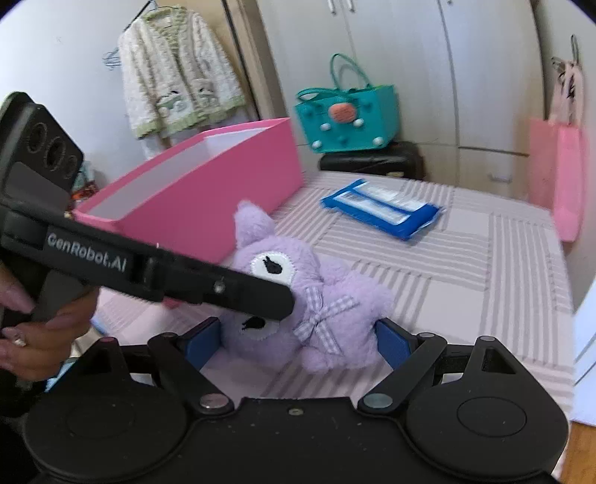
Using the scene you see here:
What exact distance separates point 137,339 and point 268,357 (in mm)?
183

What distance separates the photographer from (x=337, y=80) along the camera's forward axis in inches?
35.39

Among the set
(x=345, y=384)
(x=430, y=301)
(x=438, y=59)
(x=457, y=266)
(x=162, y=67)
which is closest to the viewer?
(x=345, y=384)

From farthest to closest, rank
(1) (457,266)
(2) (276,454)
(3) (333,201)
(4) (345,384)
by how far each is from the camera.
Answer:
1. (3) (333,201)
2. (1) (457,266)
3. (4) (345,384)
4. (2) (276,454)

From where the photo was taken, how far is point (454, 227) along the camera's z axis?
0.269 metres

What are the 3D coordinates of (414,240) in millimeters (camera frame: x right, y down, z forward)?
(123, -19, 268)

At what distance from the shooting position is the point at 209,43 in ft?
3.173

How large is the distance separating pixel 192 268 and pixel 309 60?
111.8cm

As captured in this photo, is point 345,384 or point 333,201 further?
point 333,201

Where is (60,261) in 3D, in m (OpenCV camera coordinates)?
(-0.077, 0.001, 0.067)

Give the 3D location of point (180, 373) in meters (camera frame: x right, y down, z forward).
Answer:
(-0.032, 0.032, 0.068)

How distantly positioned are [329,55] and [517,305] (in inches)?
41.36

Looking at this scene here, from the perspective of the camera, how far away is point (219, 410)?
53 millimetres

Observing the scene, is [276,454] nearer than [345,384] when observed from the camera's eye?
Yes

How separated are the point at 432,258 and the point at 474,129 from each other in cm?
85.9

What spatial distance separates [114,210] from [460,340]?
18.12 inches

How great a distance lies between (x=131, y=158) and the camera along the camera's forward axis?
145.6 centimetres

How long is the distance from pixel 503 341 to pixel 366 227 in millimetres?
192

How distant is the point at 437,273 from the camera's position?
22.6 centimetres

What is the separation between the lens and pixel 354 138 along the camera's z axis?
849 mm

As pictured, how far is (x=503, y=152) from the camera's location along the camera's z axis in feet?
2.425

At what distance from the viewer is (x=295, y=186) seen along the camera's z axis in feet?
1.346

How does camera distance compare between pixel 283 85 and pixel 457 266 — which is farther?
pixel 283 85
